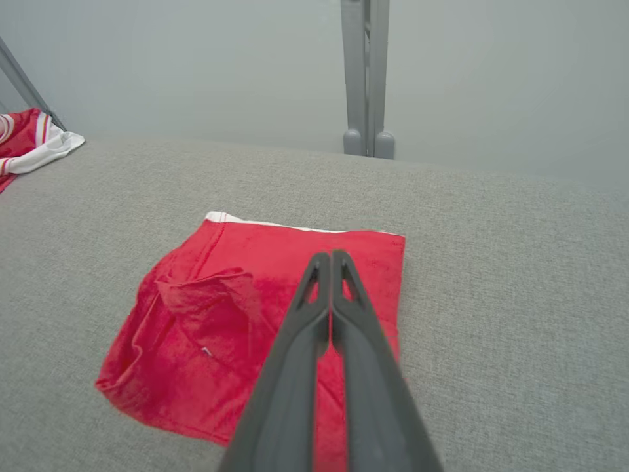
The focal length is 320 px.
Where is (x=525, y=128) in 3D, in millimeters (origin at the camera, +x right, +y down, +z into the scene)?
(368, -186, 549)

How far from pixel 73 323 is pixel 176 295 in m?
0.16

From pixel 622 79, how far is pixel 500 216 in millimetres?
384

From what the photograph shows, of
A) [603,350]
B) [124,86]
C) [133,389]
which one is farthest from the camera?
[124,86]

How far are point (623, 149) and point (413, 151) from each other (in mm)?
347

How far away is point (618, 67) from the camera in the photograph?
441 mm

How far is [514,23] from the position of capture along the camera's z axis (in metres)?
0.45

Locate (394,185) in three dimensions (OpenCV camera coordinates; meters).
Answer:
(0.086, -0.054, 0.344)

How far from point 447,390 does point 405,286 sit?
0.08 metres

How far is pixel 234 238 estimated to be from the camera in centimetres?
24.0

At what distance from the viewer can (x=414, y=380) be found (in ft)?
0.67

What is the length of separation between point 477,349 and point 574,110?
507mm

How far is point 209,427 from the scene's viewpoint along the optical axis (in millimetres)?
163

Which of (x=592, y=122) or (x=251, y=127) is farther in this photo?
(x=251, y=127)

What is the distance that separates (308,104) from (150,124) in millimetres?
491

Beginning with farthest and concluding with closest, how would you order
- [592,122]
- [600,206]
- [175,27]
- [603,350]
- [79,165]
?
[175,27] → [592,122] → [79,165] → [600,206] → [603,350]

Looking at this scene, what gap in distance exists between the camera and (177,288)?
0.566ft

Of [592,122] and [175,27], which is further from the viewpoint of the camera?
[175,27]

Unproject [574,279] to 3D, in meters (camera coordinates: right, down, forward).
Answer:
(0.200, 0.033, 0.241)

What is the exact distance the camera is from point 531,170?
1.955ft

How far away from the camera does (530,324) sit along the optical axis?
8.69 inches

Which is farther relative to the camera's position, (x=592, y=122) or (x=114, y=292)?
(x=592, y=122)

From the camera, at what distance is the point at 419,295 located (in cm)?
24.3
